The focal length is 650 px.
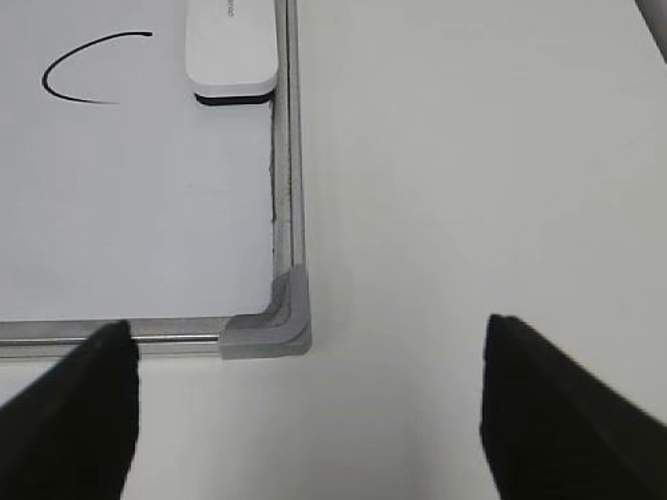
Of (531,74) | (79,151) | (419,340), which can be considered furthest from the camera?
(531,74)

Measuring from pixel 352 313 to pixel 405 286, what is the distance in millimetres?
35

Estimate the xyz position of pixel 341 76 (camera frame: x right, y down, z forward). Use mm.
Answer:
(6, -124, 467)

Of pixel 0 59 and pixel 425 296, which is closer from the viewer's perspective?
pixel 425 296

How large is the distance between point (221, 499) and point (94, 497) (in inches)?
8.80

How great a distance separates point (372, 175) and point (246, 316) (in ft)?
0.426

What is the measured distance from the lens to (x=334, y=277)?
14.76 inches

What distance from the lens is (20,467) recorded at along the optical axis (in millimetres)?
76

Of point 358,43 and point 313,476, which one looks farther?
point 358,43

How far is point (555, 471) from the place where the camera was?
9.2 centimetres

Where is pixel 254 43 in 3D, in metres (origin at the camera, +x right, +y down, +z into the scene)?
(-0.053, -0.139, 0.438)

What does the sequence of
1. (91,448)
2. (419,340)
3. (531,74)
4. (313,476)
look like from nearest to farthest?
1. (91,448)
2. (313,476)
3. (419,340)
4. (531,74)

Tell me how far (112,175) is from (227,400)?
16.3cm

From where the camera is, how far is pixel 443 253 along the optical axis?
0.387 meters

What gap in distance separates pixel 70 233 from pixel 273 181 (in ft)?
0.400

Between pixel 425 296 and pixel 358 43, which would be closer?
pixel 425 296

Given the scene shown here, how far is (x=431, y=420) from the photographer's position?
33.1 centimetres

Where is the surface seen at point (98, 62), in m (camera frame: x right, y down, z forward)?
(-0.167, -0.133, 0.460)

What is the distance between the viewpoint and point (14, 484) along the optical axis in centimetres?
7.4

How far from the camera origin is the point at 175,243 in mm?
375

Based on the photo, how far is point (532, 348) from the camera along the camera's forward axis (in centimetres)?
10.4

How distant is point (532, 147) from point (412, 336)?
164 millimetres

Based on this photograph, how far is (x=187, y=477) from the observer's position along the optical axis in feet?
1.025
